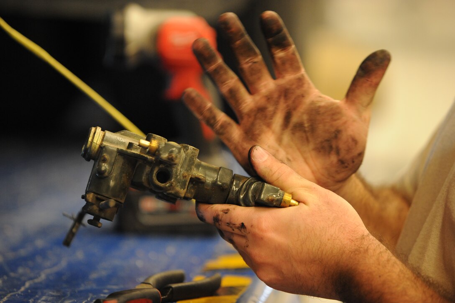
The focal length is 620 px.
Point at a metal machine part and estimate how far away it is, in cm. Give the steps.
Location: (162, 175)
Edges: (93, 170), (291, 196)
Size in pixels = √((291 - 93)² + (196 - 170)²) = 200 px
Actual size ≈ 18.0 cm
Depth = focal length · actual size / size in pixels = 620 · 18.0 / 200 = 55.8 cm
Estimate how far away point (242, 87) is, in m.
0.675
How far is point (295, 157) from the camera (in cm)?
66.9
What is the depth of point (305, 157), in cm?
66.9
